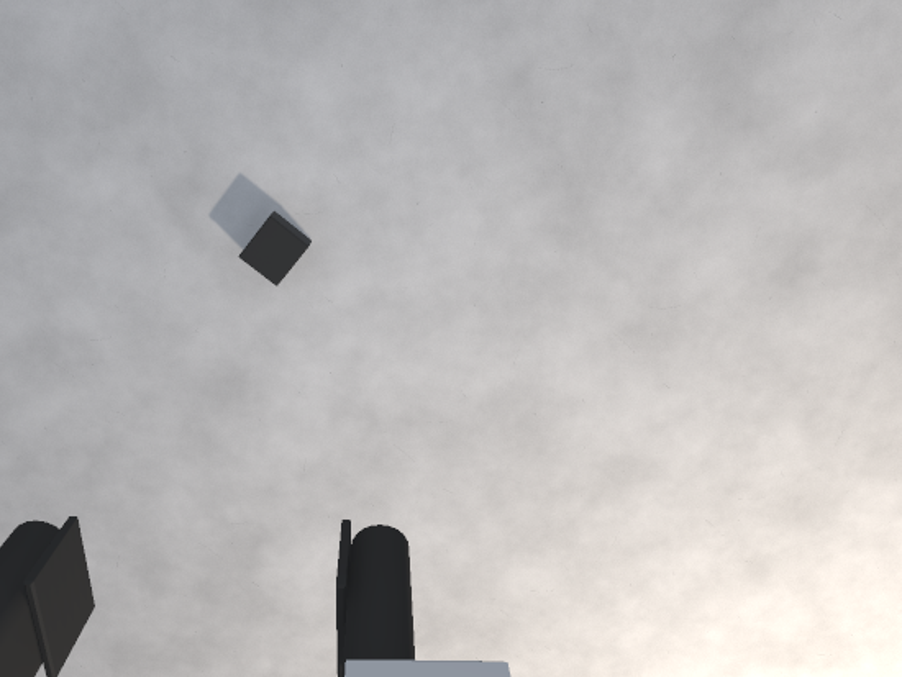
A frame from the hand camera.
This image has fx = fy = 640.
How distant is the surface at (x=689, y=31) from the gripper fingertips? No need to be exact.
About 38 centimeters straight-line.
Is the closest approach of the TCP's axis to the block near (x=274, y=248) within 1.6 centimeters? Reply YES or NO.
NO
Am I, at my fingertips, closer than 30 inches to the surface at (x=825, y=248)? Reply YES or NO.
YES
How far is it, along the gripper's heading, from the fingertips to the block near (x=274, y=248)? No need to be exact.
About 28 centimeters, forward only.
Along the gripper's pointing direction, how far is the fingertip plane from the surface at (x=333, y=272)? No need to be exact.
I'd say 30 centimeters.
